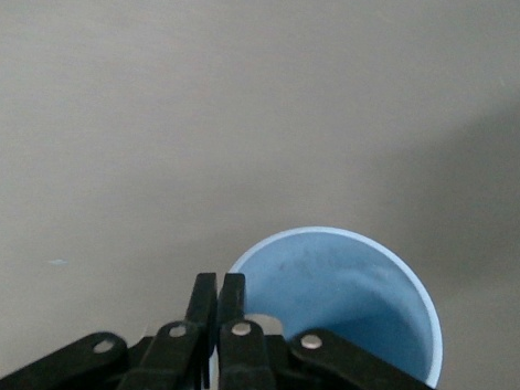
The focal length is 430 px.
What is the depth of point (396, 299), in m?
0.158
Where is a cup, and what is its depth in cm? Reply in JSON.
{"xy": [356, 299], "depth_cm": 17.8}
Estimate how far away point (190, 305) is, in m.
0.137
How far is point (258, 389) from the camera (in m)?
0.088
